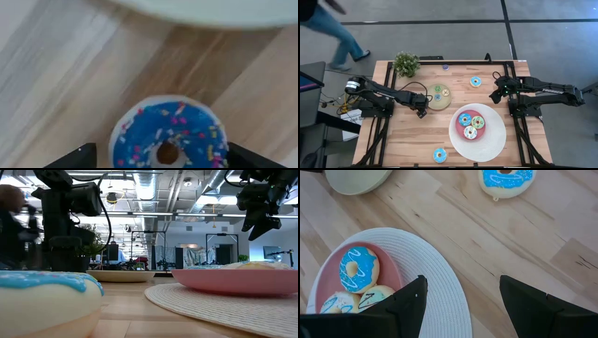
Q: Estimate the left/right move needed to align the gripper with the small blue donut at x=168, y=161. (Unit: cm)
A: right 0.2
